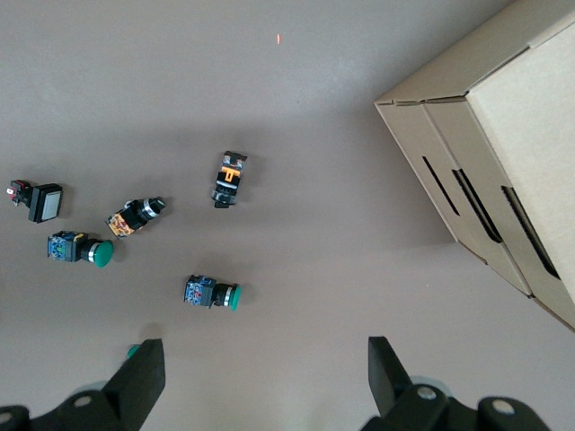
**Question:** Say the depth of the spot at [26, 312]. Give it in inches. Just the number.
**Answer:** 21.3

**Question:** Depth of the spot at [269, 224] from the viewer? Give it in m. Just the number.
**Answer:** 0.505

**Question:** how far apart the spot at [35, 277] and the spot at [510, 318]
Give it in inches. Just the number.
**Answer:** 29.5

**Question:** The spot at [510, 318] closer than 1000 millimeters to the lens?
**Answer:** Yes.

